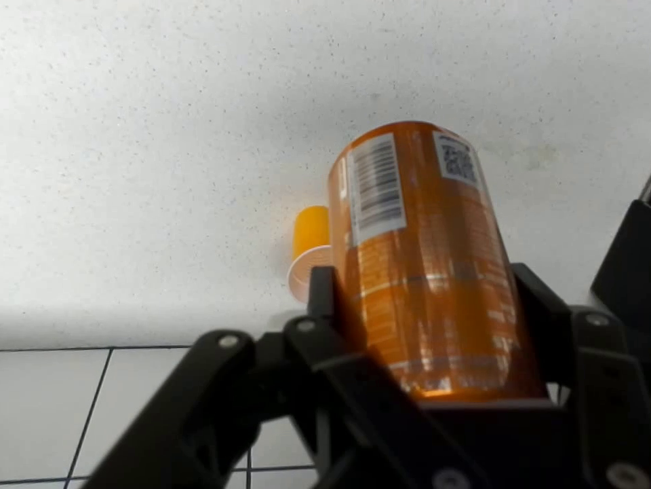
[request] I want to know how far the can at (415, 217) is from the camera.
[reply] 142 mm
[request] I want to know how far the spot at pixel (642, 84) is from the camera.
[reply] 598 mm
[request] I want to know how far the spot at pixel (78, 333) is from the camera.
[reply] 712 mm
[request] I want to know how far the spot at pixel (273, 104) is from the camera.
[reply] 562 mm
